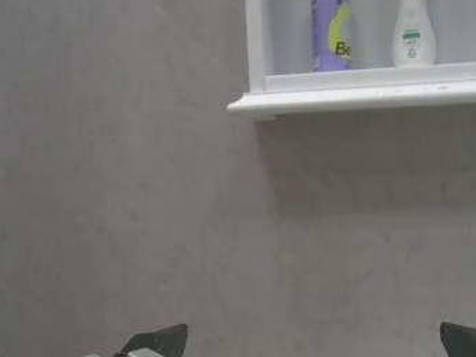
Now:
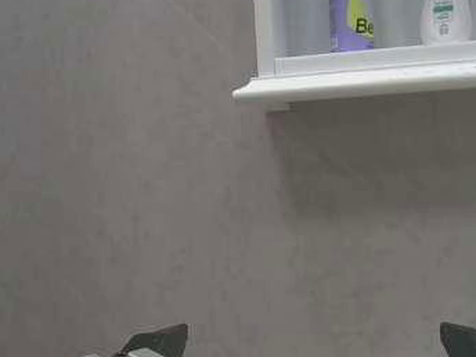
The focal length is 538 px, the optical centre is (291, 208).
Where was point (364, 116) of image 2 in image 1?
[342, 127]
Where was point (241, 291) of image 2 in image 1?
[230, 283]
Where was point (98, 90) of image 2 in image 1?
[100, 99]
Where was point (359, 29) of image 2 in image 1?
[338, 51]
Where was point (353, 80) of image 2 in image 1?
[334, 97]
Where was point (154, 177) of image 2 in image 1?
[151, 180]
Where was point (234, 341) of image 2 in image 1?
[223, 329]
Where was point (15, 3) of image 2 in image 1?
[23, 17]
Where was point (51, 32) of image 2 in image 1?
[56, 45]
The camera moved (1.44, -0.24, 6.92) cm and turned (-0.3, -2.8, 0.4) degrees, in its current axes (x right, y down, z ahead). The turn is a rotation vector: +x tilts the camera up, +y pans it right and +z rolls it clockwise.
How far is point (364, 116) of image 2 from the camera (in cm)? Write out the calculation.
In image 1: (342, 127)
Lens distortion: small
With the camera's turn undone = (342, 127) rotated by (0.3, 2.8, -0.4) degrees = (368, 123)
Parallax in y = 123 - 116 = 7 px, too small to triangulate
Depth: about 59.0 cm
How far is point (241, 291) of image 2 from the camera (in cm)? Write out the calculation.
In image 1: (230, 283)
Lens distortion: small
With the camera's turn undone = (230, 283) rotated by (0.3, 2.8, -0.4) degrees = (257, 280)
Parallax in x = 257 - 241 = 16 px
Pixels from centre = 257 - 291 = -34 px
Depth = (focal length * move right - pixels from centre * move ahead) / parallax = (538 * 1.44 - (-34) * 6.92) / 16 = (774.72 - (-235.28)) / 16 = 1010 / 16 = 63.1 cm
